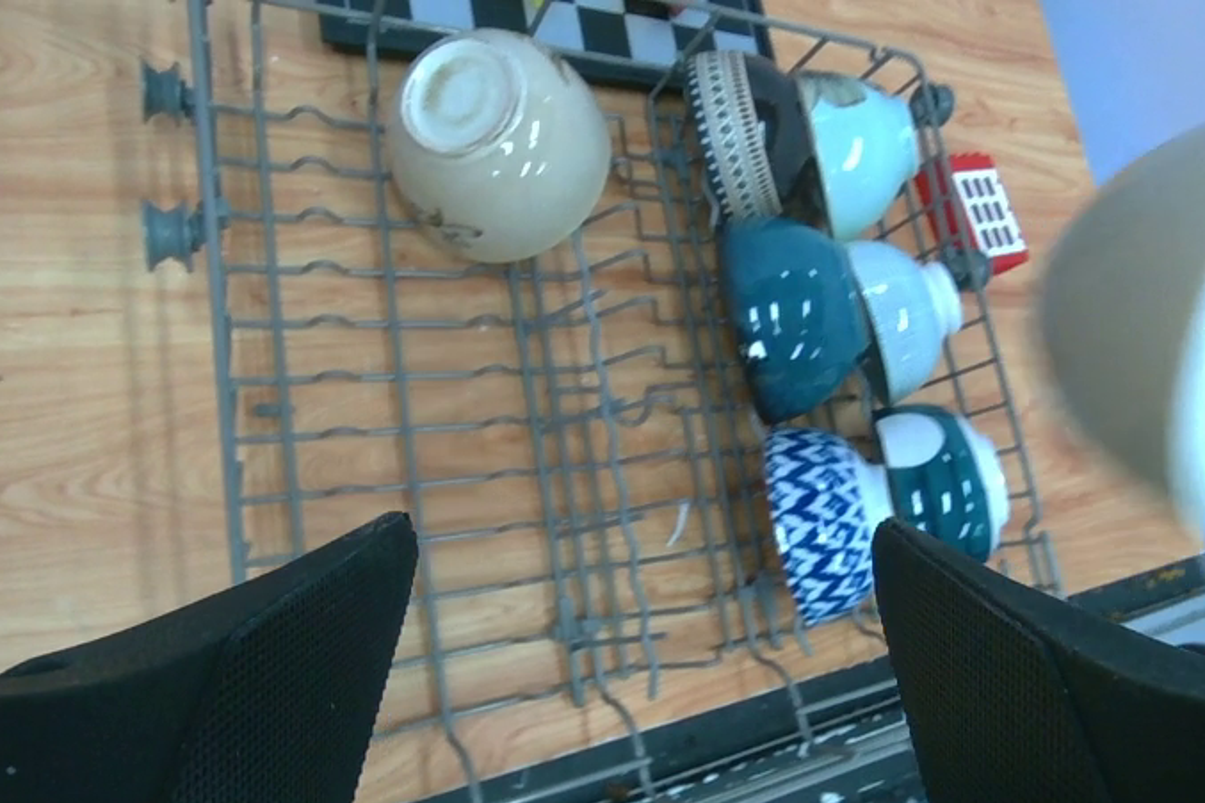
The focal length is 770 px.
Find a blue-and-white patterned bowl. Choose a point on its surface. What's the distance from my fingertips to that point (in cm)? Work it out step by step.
Where the fingertips would meet: pixel (640, 531), depth ≈ 14.9 cm
Blue-and-white patterned bowl: pixel (826, 488), depth ≈ 39.8 cm
Ahead = object depth - fingertip depth = 39.8 - 14.9 = 24.9 cm
Right of the fingertips ≈ 9.5 cm
Down from the fingertips ≈ 0.9 cm
Total distance = √(ahead² + right² + down²) = √(24.9² + 9.5² + 0.9²) = 26.7 cm
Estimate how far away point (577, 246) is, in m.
0.466
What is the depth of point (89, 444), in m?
0.339
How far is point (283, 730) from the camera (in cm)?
9.6
